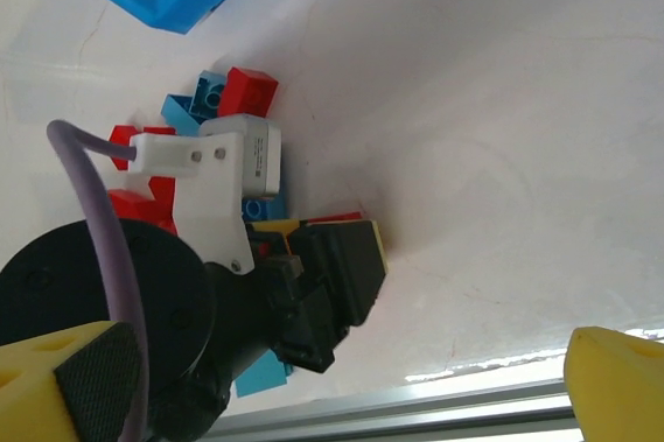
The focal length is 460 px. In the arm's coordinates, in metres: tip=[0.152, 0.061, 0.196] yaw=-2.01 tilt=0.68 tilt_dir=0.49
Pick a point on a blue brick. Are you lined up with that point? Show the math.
Blue brick: at (207, 99)
Where the gripper would land if lowered vertically: (535, 221)
Offset right in the image ≈ -0.239 m
Offset up in the image ≈ 0.076 m
Image right, in the arm's axes = (cos(yaw), sin(yaw)) = (cos(-2.01), sin(-2.01)) = (-0.425, -0.905)
Image up, in the arm's axes = (-sin(yaw), cos(yaw)) = (0.905, -0.425)
Move = offset right × image right + offset up × image up = -0.239 × (-0.425, -0.905) + 0.076 × (0.905, -0.425) = (0.170, 0.184) m
New position = tip + move = (0.152, 0.061) + (0.170, 0.184) = (0.322, 0.245) m
Distance to move = √(0.170² + 0.184²) = 0.251 m
Lined up (within 0.02 m)? 0.251 ≥ 0.02, so no
